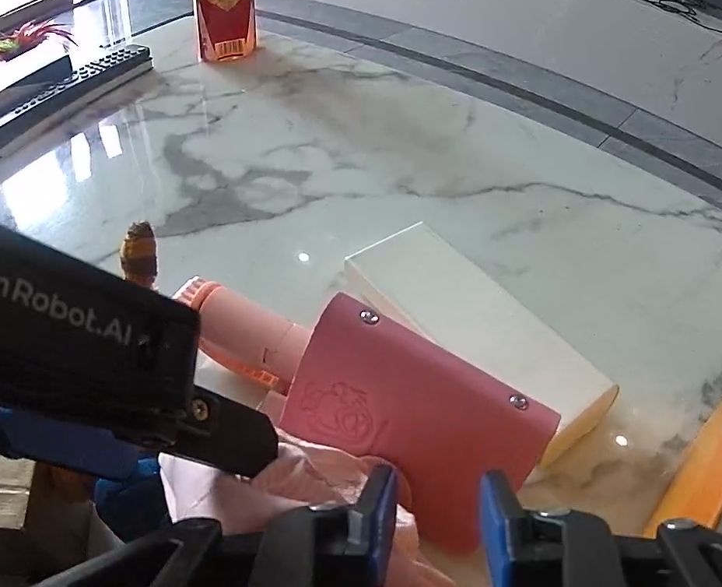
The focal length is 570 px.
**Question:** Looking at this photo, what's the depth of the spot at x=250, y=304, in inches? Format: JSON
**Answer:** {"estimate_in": 11.1}

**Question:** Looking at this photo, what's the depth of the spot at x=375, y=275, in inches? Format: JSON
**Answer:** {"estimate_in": 12.6}

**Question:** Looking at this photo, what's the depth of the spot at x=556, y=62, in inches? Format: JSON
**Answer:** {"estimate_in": 62.9}

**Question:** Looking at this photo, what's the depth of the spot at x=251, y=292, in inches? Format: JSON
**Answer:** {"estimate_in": 13.8}

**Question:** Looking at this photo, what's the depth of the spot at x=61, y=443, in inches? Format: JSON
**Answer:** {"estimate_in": 6.5}

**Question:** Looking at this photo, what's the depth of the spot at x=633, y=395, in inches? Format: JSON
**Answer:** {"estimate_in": 11.8}

